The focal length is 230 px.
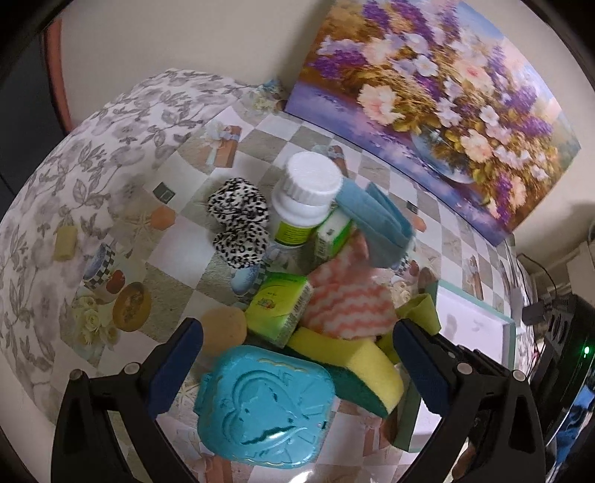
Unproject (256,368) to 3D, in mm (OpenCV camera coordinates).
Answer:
(-24, 68, 124)

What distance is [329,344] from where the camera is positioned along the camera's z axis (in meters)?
0.152

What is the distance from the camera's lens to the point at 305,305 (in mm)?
203

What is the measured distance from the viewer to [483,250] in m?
0.392

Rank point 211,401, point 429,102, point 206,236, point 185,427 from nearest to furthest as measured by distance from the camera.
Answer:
point 211,401 → point 185,427 → point 206,236 → point 429,102

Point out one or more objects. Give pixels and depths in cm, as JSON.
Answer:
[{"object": "green cardboard box", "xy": [279, 306], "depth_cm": 19.2}, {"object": "green label", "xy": [293, 234], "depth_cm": 22.4}, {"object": "pink-and-white zigzag knitted cloth", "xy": [347, 304], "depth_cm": 19.9}, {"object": "black-and-white leopard-print fabric scrunchie", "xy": [240, 224], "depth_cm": 22.4}, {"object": "turquoise embossed plastic case", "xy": [266, 407], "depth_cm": 11.4}, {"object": "patterned checkered tablecloth", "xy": [111, 207], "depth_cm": 21.7}]

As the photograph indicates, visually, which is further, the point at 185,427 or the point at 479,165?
the point at 479,165

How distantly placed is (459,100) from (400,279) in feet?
1.115

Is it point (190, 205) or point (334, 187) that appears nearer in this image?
point (334, 187)

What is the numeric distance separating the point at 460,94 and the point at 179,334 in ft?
1.602

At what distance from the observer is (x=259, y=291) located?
8.48 inches

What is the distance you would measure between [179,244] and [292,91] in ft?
1.104

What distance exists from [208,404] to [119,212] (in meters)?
0.246

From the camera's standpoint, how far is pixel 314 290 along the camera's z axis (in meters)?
0.223

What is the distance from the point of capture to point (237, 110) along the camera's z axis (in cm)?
31.7

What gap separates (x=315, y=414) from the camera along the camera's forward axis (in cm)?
12.1

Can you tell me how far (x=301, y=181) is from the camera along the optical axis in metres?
0.173

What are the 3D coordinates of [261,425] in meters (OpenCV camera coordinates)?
(-0.021, 0.102, 0.108)
